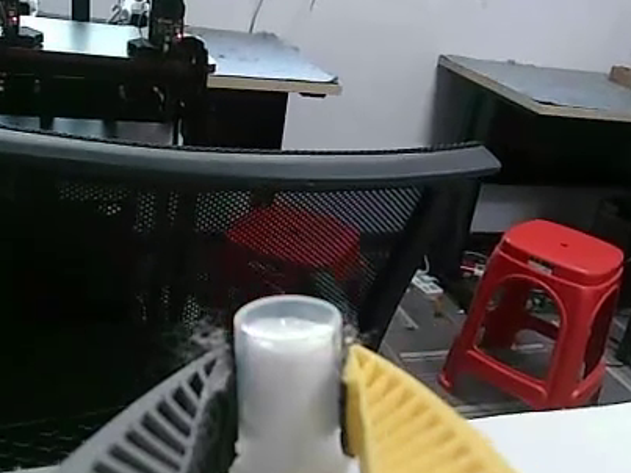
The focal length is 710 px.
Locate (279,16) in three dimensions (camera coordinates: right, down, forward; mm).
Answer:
(-106, -646, 2062)

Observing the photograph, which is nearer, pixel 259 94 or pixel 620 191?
pixel 259 94

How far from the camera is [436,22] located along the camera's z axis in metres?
2.177

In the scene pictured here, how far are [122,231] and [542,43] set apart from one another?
209.8 centimetres

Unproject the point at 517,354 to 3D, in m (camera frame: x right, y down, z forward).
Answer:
(0.527, 0.308, 1.860)

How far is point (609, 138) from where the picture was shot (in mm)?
2252

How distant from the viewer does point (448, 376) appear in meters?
1.813

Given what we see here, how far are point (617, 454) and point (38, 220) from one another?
0.435 metres

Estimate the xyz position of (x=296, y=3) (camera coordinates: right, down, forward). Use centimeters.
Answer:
(-5.5, -68.3, 206.1)

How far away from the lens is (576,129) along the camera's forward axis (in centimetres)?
220.6

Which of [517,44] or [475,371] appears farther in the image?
[517,44]

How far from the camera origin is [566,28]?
2286 mm

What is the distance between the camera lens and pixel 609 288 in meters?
1.621

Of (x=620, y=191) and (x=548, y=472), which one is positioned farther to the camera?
(x=620, y=191)

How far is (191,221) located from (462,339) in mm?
1413

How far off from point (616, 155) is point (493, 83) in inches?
23.72

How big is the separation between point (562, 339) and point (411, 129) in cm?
94.6

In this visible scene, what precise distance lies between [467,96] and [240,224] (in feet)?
6.281

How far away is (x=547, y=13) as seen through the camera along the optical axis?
2.248 metres

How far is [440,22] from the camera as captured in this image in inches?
85.88

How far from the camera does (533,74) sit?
2144 mm

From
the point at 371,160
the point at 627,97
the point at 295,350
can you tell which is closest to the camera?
the point at 295,350

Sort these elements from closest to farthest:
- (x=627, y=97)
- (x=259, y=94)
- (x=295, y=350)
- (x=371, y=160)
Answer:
(x=295, y=350) < (x=371, y=160) < (x=259, y=94) < (x=627, y=97)
